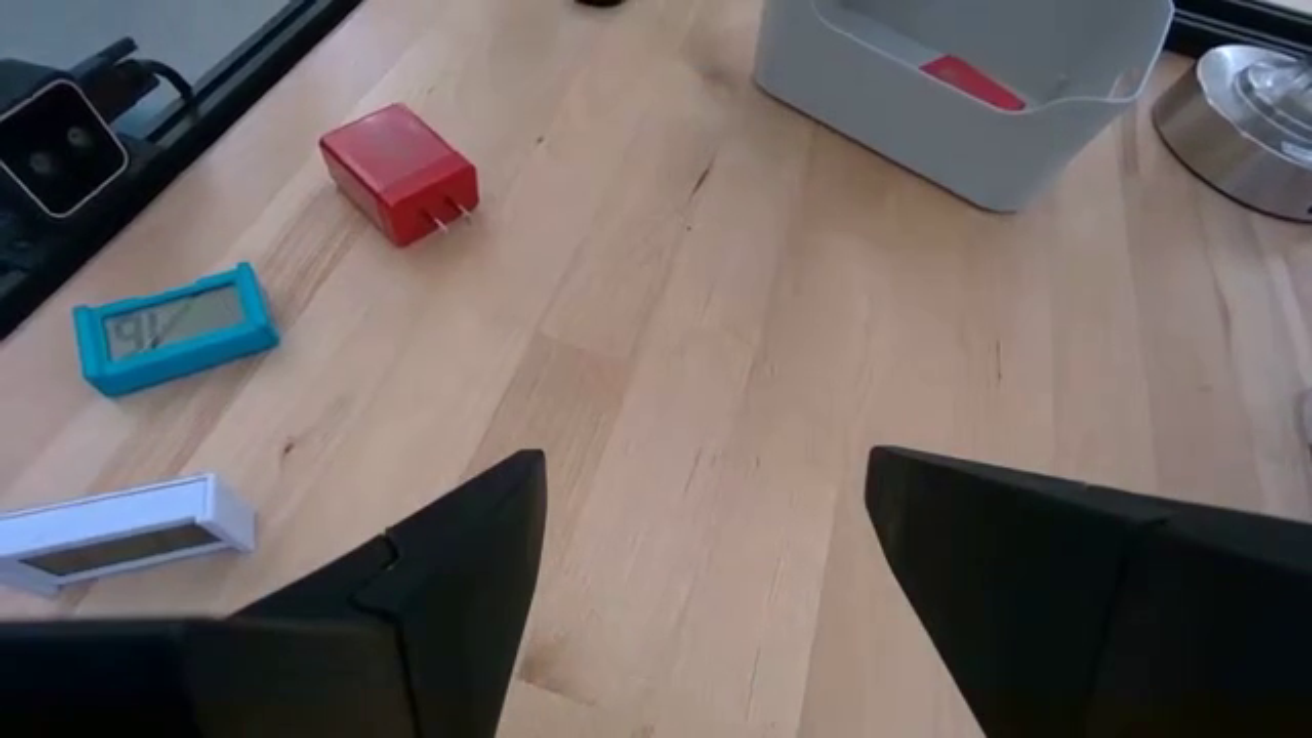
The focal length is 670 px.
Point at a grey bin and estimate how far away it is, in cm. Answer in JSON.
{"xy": [1069, 52], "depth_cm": 40.5}
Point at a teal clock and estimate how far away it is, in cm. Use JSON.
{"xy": [156, 337], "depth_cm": 25.2}
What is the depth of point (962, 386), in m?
0.305
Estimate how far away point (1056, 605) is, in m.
0.066
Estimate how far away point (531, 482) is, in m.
0.098
